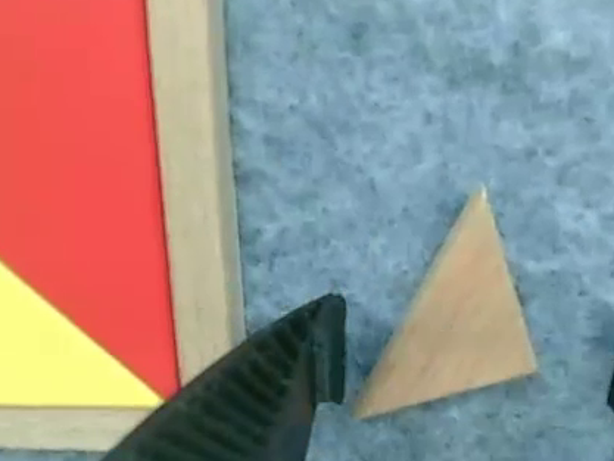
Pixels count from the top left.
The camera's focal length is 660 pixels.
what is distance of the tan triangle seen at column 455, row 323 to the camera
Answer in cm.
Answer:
11.6
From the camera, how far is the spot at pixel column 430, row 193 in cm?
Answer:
11.5
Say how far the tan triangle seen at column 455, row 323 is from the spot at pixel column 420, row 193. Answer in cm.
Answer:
2.4
